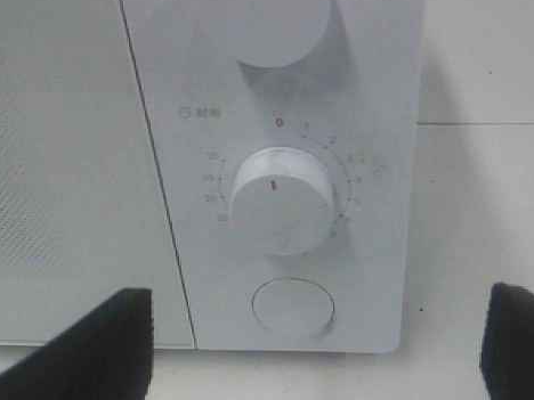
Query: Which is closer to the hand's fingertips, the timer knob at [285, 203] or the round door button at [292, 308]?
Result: It's the timer knob that's closer.
